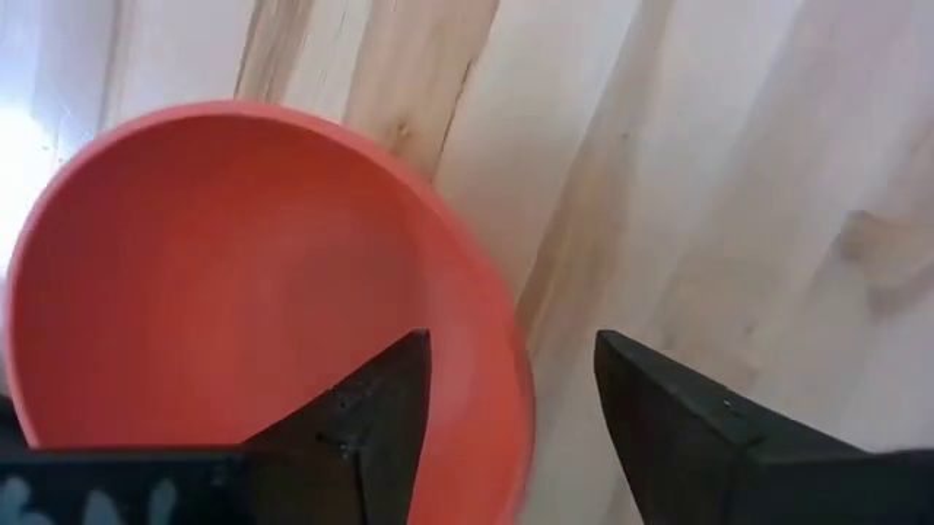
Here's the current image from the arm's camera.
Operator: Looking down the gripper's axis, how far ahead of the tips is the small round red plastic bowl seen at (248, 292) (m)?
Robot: 0.073 meters along the approach axis.
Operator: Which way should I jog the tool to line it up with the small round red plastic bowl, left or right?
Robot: Left!
